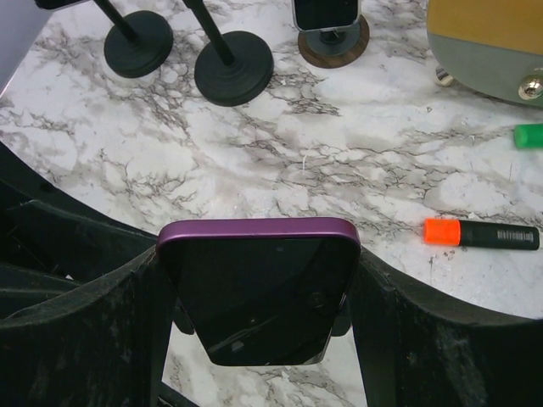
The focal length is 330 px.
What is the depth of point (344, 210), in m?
0.384
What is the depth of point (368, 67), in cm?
42.2
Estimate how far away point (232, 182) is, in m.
0.423
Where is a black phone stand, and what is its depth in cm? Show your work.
Location: (234, 64)
Endpoints: (199, 54), (267, 45)
Apparent span = sqrt((267 - 199)^2 + (54 - 45)^2) = 69 px
True span: about 9.7 cm
Distance from the camera = focal length * true span / apparent span = 330 * 9.7 / 69 = 46.4 cm
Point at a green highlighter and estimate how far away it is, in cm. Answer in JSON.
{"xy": [529, 135], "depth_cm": 34.4}
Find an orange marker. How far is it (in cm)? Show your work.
Location: (450, 232)
Endpoints: (481, 246), (482, 222)
Apparent span = sqrt((482 - 481)^2 + (246 - 222)^2) = 24 px
True span: about 2.5 cm
Distance from the camera = focal length * true span / apparent span = 330 * 2.5 / 24 = 34.4 cm
